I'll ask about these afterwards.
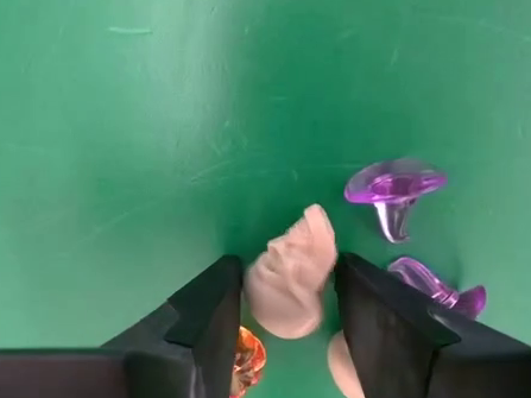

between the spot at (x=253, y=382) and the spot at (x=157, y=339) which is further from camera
The spot at (x=253, y=382)
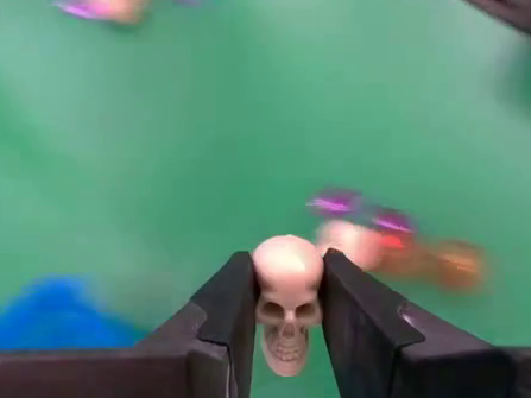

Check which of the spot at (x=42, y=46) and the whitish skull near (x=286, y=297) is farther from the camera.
The spot at (x=42, y=46)
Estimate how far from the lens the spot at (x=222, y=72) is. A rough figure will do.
245 mm
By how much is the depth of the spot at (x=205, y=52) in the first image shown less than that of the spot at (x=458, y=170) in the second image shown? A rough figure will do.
109 mm
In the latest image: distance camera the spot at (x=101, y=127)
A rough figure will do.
246 mm
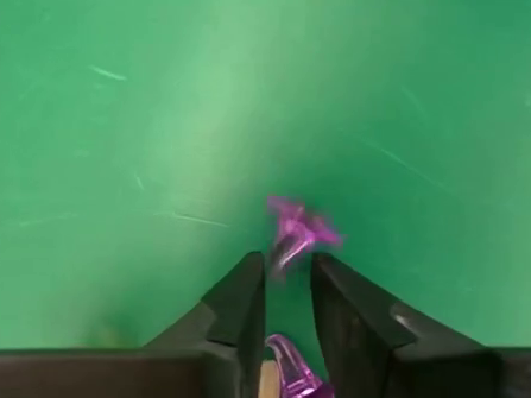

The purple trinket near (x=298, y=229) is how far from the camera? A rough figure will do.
105 mm
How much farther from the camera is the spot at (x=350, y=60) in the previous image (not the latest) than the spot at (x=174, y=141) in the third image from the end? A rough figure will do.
141 mm
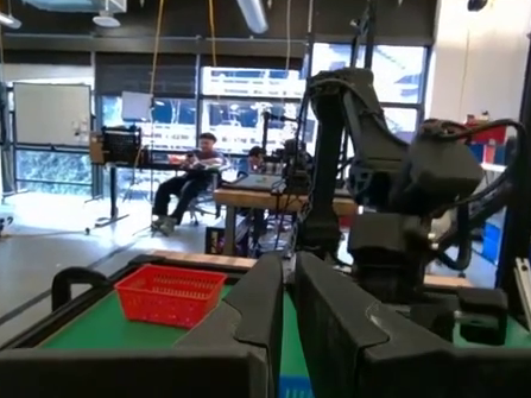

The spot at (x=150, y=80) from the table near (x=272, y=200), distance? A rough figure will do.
3235 mm
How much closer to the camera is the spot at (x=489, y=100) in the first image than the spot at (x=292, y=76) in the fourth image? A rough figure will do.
4428 mm
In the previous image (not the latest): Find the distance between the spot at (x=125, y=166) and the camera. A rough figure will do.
104 mm
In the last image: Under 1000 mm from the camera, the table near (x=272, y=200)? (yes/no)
No
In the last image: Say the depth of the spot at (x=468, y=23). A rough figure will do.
4170 mm
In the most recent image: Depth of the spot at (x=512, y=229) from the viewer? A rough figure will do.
674 mm
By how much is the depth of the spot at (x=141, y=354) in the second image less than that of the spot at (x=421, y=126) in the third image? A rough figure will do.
71 mm
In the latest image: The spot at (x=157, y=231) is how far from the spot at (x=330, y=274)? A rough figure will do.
3985 mm
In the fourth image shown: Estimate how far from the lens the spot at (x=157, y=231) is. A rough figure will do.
3899 mm
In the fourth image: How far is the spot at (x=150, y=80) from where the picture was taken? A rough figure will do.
4532 mm
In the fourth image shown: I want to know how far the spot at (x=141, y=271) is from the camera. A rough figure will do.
664 mm
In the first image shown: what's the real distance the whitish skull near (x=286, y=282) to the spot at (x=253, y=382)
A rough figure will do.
36 mm
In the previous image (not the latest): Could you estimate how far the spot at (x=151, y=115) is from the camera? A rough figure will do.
105 mm
